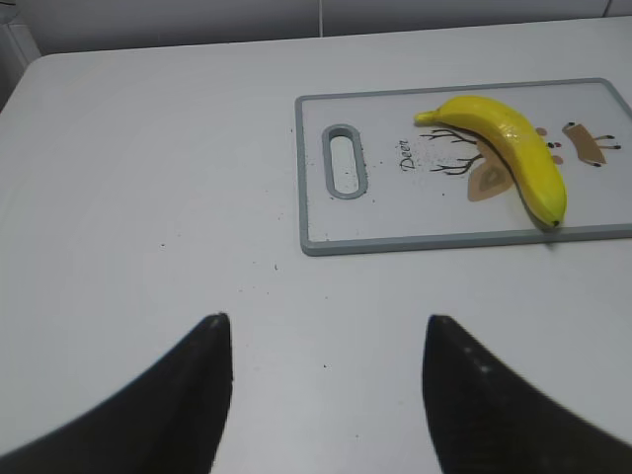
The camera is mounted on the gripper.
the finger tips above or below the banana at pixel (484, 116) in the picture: below
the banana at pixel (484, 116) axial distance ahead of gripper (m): 0.383
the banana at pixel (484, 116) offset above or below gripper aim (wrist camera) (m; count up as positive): +0.003
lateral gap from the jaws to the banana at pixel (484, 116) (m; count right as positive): +0.158
